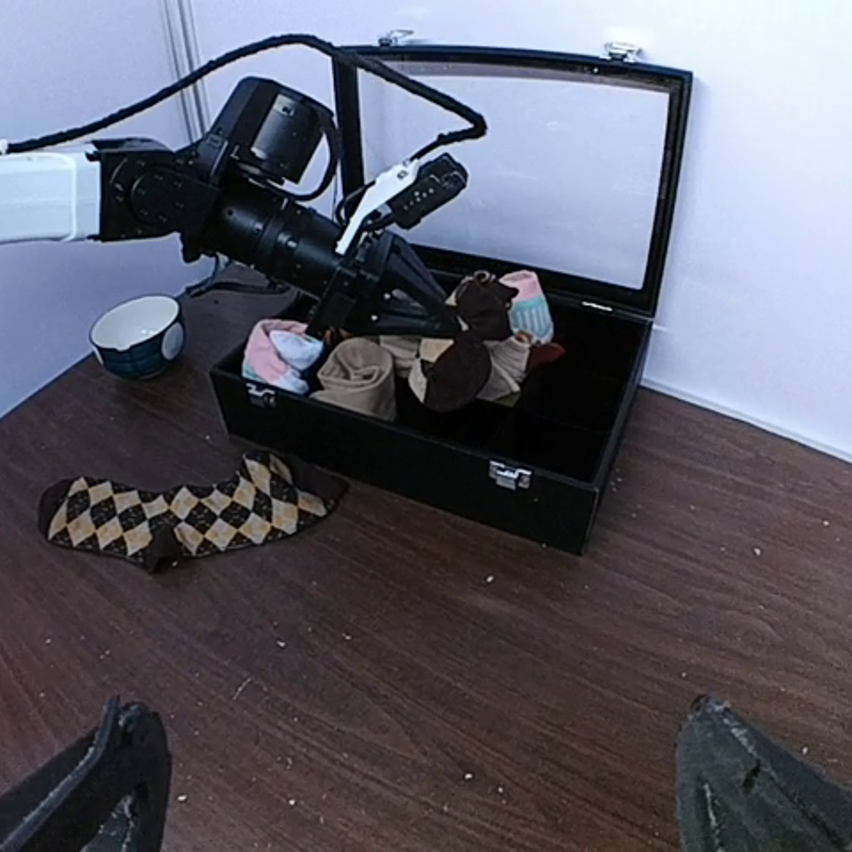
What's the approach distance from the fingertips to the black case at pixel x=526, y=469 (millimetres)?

304 mm

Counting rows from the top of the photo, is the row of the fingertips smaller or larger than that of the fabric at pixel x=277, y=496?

Larger

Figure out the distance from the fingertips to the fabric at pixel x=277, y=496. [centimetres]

40.4 cm

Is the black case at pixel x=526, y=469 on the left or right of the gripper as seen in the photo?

Right

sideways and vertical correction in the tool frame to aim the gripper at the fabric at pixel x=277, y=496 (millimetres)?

Left 110 mm, down 161 mm

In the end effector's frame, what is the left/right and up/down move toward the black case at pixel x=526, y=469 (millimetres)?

Right 78 mm, down 110 mm

